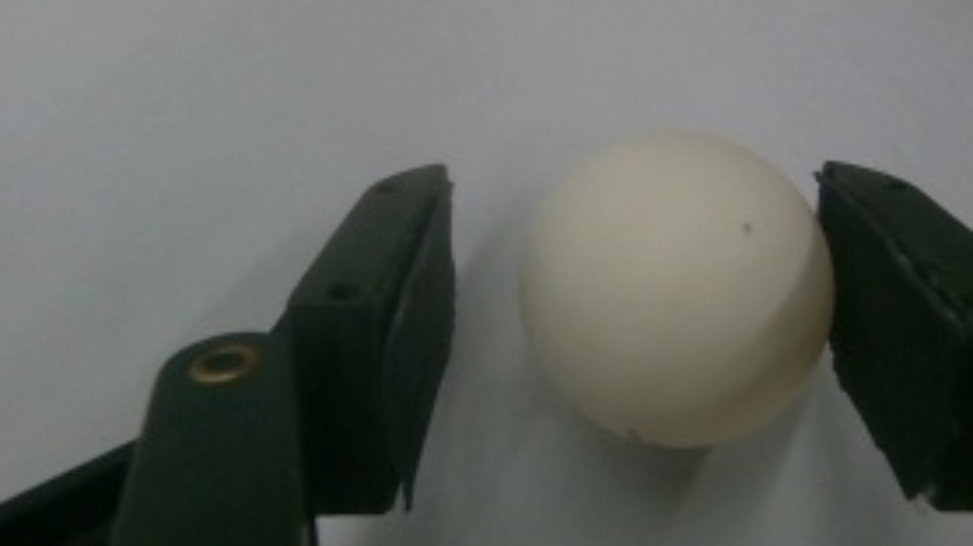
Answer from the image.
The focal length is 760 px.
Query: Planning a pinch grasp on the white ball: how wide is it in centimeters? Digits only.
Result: 3.2
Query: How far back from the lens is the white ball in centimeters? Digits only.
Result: 8.5
